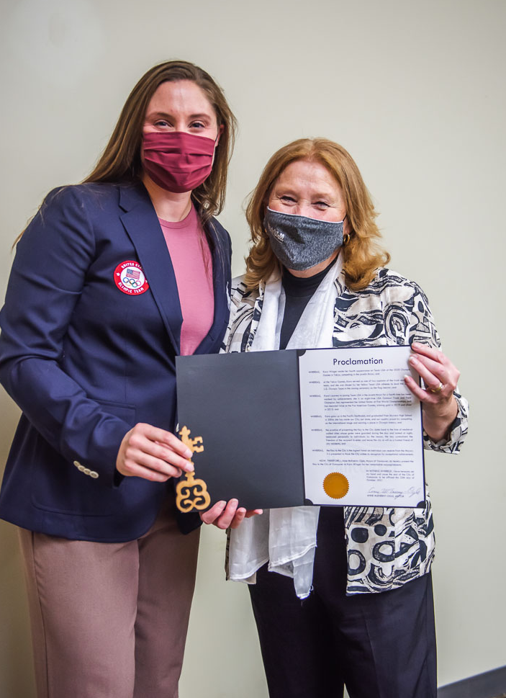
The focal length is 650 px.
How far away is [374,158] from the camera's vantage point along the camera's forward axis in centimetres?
231

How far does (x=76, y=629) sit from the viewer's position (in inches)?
50.2

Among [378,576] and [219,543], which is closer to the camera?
[378,576]

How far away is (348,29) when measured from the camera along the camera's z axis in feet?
7.35

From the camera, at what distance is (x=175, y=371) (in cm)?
129

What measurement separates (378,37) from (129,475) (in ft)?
6.00

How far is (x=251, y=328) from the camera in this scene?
151 centimetres

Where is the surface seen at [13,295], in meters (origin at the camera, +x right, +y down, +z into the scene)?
(-0.47, -0.10, 1.27)

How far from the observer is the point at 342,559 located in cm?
137

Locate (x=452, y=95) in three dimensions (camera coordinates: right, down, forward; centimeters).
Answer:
(74, -94, 242)

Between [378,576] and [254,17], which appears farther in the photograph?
[254,17]

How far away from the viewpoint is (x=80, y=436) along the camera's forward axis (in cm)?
119

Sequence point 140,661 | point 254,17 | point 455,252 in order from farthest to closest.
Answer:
point 455,252
point 254,17
point 140,661

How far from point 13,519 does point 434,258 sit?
5.73ft

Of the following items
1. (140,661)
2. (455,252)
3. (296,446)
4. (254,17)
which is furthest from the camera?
(455,252)

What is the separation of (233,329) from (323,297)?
237 millimetres

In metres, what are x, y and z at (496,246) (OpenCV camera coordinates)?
(0.94, -0.40, 2.53)

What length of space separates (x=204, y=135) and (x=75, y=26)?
69 cm

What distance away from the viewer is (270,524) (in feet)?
4.58

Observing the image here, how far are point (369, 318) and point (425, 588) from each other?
0.61 m

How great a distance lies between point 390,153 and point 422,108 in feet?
0.72

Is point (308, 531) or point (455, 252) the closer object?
point (308, 531)

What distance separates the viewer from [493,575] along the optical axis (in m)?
2.61
